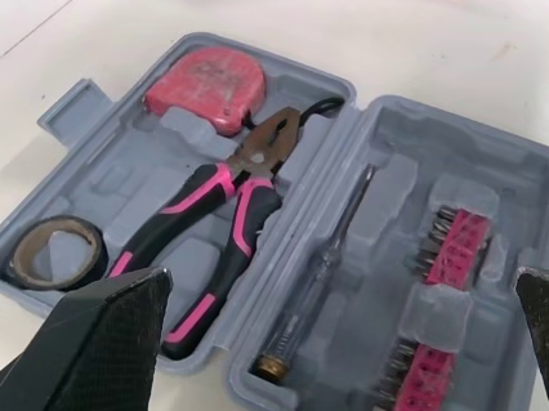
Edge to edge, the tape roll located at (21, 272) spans 1.7 inches.
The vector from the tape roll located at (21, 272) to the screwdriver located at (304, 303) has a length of 5.2 inches.
